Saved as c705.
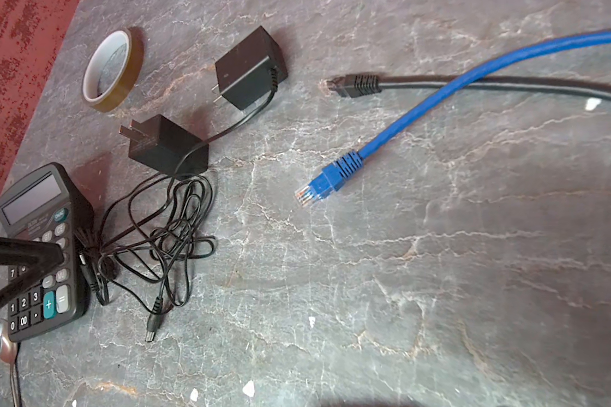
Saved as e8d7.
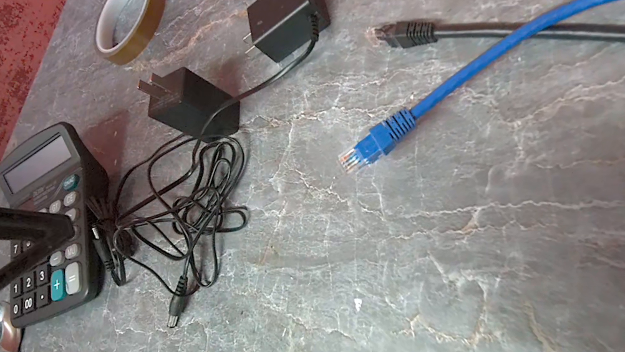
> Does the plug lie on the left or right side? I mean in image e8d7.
Left.
